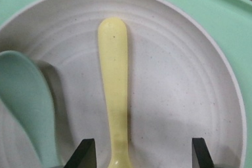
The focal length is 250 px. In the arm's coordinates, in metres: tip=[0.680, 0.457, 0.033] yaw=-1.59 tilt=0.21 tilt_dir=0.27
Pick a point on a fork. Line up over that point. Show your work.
Fork: pixel (115, 96)
Where the gripper would land: (147, 141)
Gap right in the picture ~ -0.024 m
Gap up in the picture ~ 0.034 m
Picture right, in the arm's axes = (cos(yaw), sin(yaw)) = (cos(-1.59), sin(-1.59)) = (-0.019, -1.000)
Picture up, in the arm's axes = (-sin(yaw), cos(yaw)) = (1.000, -0.019)
Move = gap right * picture right + gap up * picture up = -0.024 * (-0.019, -1.000) + 0.034 * (1.000, -0.019) = (0.034, 0.023) m
Target = tip + move = (0.680, 0.457) + (0.034, 0.023) = (0.714, 0.480) m
Length of the move = sqrt(0.034**2 + 0.023**2) = 0.041 m
Lined up to begin with (within 0.02 m)? 0.041 >= 0.02, so no
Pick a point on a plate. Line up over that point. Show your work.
Plate: pixel (179, 83)
Where the gripper would land: (147, 141)
Gap right in the picture ~ 0.024 m
Gap up in the picture ~ 0.043 m
Picture right, in the arm's axes = (cos(yaw), sin(yaw)) = (cos(-1.59), sin(-1.59)) = (-0.019, -1.000)
Picture up, in the arm's axes = (-sin(yaw), cos(yaw)) = (1.000, -0.019)
Move = gap right * picture right + gap up * picture up = 0.024 * (-0.019, -1.000) + 0.043 * (1.000, -0.019) = (0.043, -0.025) m
Target = tip + move = (0.680, 0.457) + (0.043, -0.025) = (0.723, 0.432) m
Length of the move = sqrt(0.043**2 + (-0.025)**2) = 0.050 m
Lined up to begin with (within 0.02 m)? 0.050 >= 0.02, so no
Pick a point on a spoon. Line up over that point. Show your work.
Spoon: pixel (25, 96)
Where the gripper would land: (147, 141)
Gap right in the picture ~ -0.086 m
Gap up in the picture ~ 0.034 m
Picture right, in the arm's axes = (cos(yaw), sin(yaw)) = (cos(-1.59), sin(-1.59)) = (-0.019, -1.000)
Picture up, in the arm's axes = (-sin(yaw), cos(yaw)) = (1.000, -0.019)
Move = gap right * picture right + gap up * picture up = -0.086 * (-0.019, -1.000) + 0.034 * (1.000, -0.019) = (0.036, 0.085) m
Target = tip + move = (0.680, 0.457) + (0.036, 0.085) = (0.716, 0.542) m
Length of the move = sqrt(0.036**2 + 0.085**2) = 0.092 m
Lined up to begin with (within 0.02 m)? 0.092 >= 0.02, so no
